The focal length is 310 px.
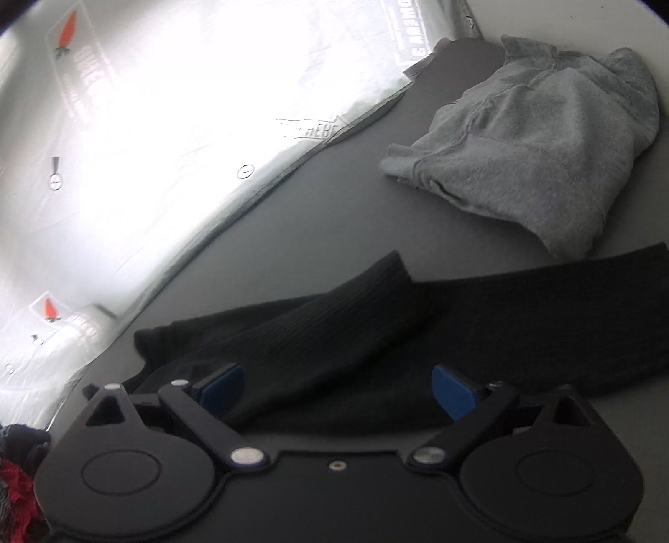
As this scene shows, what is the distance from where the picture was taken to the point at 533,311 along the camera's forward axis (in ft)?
0.507

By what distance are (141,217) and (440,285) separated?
1.559 feet

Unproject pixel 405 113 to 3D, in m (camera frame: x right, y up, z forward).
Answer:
(0.097, 0.266, 0.407)

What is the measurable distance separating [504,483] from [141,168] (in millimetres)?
526

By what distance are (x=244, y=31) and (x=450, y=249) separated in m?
0.432

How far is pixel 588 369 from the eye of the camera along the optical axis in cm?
12.2

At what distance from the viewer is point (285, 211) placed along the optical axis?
15.33 inches

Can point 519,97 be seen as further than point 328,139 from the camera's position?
No

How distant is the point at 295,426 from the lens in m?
0.176

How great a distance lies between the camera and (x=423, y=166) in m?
0.266

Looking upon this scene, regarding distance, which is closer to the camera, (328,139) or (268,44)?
(268,44)

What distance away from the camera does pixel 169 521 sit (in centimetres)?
3.5

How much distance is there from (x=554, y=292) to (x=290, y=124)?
1.540ft

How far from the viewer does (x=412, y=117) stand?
387mm

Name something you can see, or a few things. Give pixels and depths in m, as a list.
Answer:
- outstretched sleeve (565,301): 0.146 m
- grey sweatshirt (531,134): 0.187 m

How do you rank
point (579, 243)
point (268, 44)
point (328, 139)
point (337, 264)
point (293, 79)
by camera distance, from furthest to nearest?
point (328, 139) → point (293, 79) → point (268, 44) → point (337, 264) → point (579, 243)

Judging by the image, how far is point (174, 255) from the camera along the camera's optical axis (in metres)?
0.508

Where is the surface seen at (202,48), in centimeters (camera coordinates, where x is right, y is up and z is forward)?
(-20.1, 35.0, 31.5)
